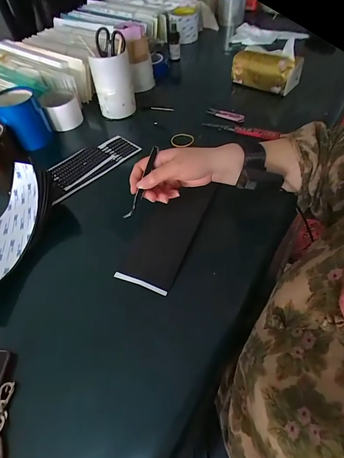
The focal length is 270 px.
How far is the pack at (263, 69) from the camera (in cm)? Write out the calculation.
Opposite edges: (231, 66), (300, 77)
Actual size across the line of sight ≈ 18.3 cm
Apparent size = √((300 - 231)² + (77 - 66)²) = 70 px
Depth = focal length · actual size / apparent size = 270 · 18.3 / 70 = 70.6 cm
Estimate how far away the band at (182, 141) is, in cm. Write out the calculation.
Opposite edges: (170, 140), (194, 140)
Actual size across the line of sight ≈ 5.3 cm
Apparent size = 194 - 170 = 24 px
Depth = focal length · actual size / apparent size = 270 · 5.3 / 24 = 59.6 cm
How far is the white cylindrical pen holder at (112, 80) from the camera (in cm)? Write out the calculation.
Opposite edges: (108, 56), (120, 119)
Actual size across the line of sight ≈ 15.5 cm
Apparent size = √((120 - 108)² + (119 - 56)²) = 64 px
Depth = focal length · actual size / apparent size = 270 · 15.5 / 64 = 65.4 cm
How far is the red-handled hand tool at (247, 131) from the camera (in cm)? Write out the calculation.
Opposite edges: (202, 125), (280, 137)
Actual size across the line of sight ≈ 17.6 cm
Apparent size = √((280 - 202)² + (137 - 125)²) = 79 px
Depth = focal length · actual size / apparent size = 270 · 17.6 / 79 = 60.2 cm
